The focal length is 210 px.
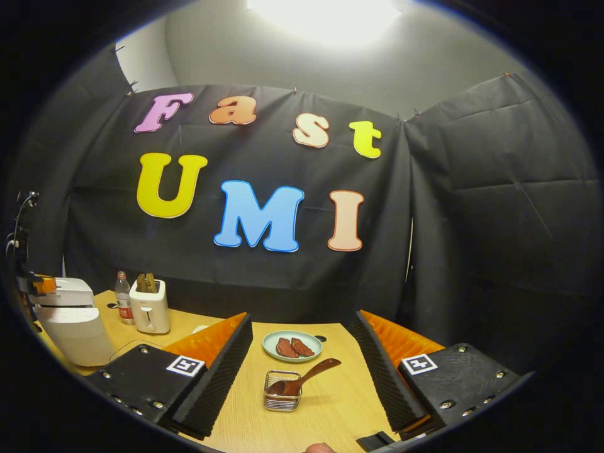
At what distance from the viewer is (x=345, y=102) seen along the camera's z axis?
3.330 ft

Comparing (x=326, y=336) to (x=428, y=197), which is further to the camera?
(x=428, y=197)

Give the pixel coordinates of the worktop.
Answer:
[333, 402]

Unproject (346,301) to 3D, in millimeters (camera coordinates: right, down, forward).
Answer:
(203, 389, 856)

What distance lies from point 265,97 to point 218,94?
10.83 inches

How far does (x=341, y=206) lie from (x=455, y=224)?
538 mm

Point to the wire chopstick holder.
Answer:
(280,399)

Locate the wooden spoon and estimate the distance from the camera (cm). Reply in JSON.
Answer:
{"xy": [304, 379], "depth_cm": 28.6}

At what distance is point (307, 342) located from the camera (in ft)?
1.940

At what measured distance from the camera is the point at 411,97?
49.03 inches

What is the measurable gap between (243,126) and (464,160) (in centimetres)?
108.0

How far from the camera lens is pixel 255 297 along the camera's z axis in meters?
0.774

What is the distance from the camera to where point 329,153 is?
3.041 ft

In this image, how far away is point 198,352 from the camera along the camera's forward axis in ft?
0.256

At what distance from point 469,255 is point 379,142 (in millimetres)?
822

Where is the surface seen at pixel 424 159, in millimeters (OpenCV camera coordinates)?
(690, -433, 940)

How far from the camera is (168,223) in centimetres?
72.3

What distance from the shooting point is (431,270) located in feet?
2.467

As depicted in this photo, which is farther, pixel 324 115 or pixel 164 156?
pixel 324 115

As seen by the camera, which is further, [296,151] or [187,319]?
[296,151]
